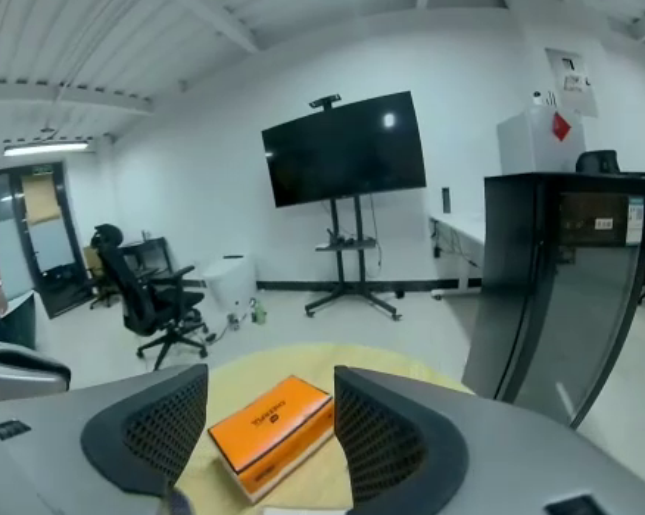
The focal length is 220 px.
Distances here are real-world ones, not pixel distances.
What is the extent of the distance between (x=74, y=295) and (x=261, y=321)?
19.053ft

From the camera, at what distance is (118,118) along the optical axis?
3.235 meters

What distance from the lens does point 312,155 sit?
2.370 meters

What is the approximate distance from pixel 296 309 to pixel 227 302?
958 millimetres

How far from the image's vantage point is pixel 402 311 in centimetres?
265.9

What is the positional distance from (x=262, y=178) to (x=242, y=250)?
1.242 meters

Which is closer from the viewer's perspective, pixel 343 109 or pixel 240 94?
pixel 343 109

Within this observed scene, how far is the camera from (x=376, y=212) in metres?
2.990

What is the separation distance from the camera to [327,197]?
8.049 ft

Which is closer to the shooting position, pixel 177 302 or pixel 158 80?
pixel 177 302

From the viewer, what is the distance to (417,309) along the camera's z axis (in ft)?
8.741

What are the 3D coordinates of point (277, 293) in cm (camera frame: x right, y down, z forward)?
(-68.6, 56.4, 337.3)

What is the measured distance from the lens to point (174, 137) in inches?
132.22

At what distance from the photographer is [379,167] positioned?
2.232 meters

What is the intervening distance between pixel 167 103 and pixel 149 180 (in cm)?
164.4

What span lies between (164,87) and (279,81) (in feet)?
7.975

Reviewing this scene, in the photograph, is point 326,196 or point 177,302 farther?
point 326,196

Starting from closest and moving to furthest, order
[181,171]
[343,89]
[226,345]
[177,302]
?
[177,302]
[226,345]
[343,89]
[181,171]

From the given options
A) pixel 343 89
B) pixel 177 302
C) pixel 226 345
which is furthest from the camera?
pixel 343 89

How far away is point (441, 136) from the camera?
261.4 cm

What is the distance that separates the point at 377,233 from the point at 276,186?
1462 millimetres

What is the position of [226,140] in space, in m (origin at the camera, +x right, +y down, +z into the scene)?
(-1.480, -1.952, 3.181)

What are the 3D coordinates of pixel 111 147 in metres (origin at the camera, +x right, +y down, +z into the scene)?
(-5.190, -3.026, 3.800)
